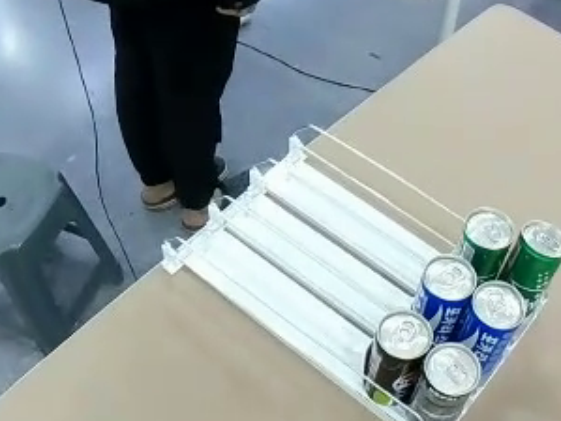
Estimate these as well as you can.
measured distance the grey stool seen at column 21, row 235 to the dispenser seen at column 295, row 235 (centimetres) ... 83.0
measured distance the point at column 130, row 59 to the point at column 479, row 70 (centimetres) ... 85.7
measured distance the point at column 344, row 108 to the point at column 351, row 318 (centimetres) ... 160.1
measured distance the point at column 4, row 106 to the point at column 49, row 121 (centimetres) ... 21.9
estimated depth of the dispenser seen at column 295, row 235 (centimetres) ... 81.4
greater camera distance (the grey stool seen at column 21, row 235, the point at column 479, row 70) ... grey stool seen at column 21, row 235
